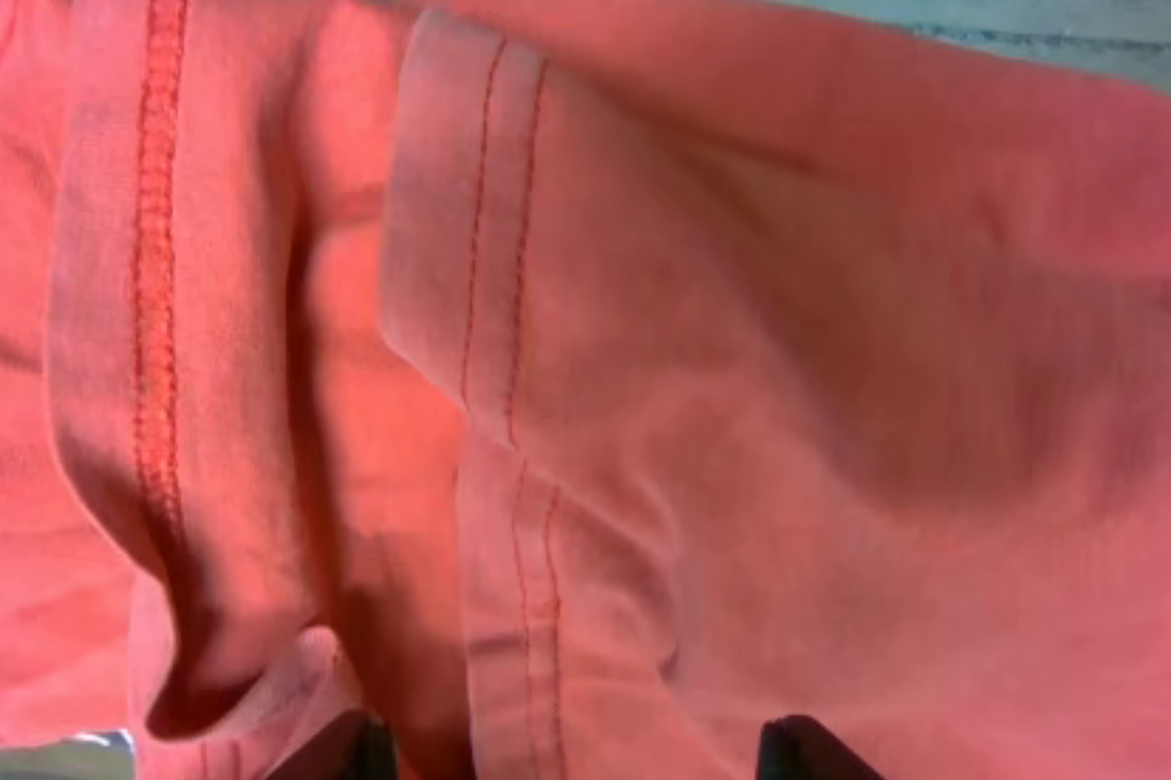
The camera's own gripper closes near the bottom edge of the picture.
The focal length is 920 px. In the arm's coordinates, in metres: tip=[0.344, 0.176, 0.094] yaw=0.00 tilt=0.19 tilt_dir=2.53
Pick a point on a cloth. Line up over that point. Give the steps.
Cloth: pixel (584, 363)
Going straight down, the gripper lands at: (635, 501)
Gap right in the picture ≈ -0.009 m
Gap up in the picture ≈ 0.025 m
Picture right, in the arm's axes = (cos(yaw), sin(yaw)) = (cos(0.00), sin(0.00)) = (1.000, 0.000)
Picture up, in the arm's axes = (-sin(yaw), cos(yaw)) = (0.000, 1.000)
Move = gap right × picture right + gap up × picture up = -0.009 × (1.000, 0.000) + 0.025 × (0.000, 1.000) = (-0.009, 0.025) m
Goal = tip + move = (0.344, 0.176) + (-0.009, 0.025) = (0.335, 0.201) m
Length of the move = √((-0.009)² + 0.025²) = 0.027 m
Lined up before moving (within 0.02 m)? 0.027 ≥ 0.02, so no
